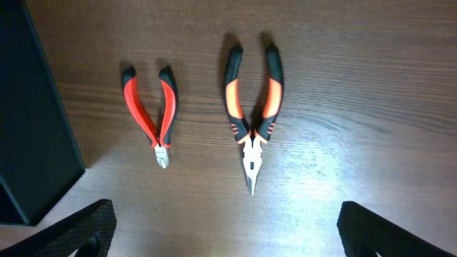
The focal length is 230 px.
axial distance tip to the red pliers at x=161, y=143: 0.139 m
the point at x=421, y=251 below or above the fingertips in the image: below
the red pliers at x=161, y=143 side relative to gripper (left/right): left
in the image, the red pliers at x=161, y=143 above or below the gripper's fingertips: above
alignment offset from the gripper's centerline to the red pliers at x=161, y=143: 0.069 m to the left; 0.043 m down
